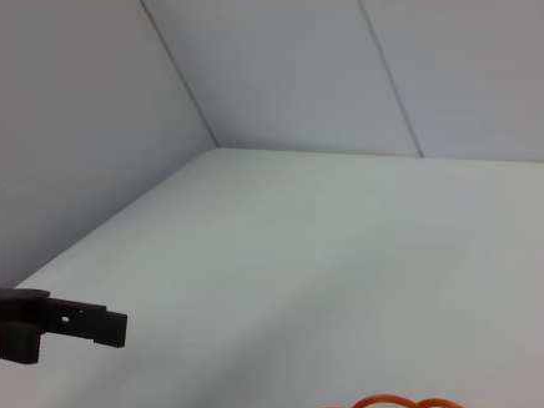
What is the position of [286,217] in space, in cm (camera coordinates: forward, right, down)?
(71.4, 1.4, 1.3)

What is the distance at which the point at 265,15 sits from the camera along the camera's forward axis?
2.467 feet

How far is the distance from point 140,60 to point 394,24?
1.482 feet

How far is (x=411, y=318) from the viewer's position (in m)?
0.491

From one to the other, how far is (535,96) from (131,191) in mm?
582

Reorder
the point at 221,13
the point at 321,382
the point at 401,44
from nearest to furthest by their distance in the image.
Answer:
the point at 321,382 → the point at 401,44 → the point at 221,13

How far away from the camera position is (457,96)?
60.9 cm

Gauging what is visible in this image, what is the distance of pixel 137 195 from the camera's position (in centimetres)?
99.9

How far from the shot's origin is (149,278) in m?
0.740

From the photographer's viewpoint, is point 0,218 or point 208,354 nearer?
point 208,354

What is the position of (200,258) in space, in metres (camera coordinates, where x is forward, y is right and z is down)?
(0.724, -0.069, 0.053)

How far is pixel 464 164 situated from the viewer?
0.638 meters

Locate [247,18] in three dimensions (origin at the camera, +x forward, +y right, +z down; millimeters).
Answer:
(780, -25, -190)

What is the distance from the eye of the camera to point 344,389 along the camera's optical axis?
0.460 meters

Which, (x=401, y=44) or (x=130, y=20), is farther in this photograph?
(x=130, y=20)

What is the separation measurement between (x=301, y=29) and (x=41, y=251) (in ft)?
1.468

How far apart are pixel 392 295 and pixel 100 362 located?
26.6cm

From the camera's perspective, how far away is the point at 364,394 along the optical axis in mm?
449

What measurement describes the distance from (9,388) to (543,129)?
0.499 meters

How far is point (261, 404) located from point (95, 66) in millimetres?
590

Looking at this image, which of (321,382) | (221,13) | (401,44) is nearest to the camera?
(321,382)

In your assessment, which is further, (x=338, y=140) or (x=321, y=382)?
(x=338, y=140)

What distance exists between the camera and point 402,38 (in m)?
0.618
